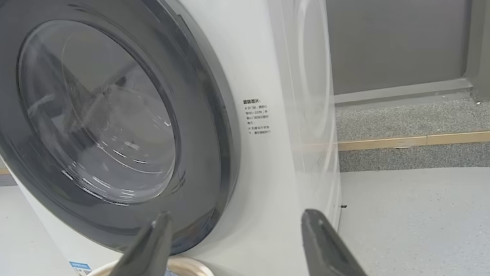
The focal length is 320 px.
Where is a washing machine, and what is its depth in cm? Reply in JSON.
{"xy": [132, 47], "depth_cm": 40.2}
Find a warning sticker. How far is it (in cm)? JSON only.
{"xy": [258, 126], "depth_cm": 42.5}
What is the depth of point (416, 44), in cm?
110.9
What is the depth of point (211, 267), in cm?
60.4
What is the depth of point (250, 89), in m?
0.403
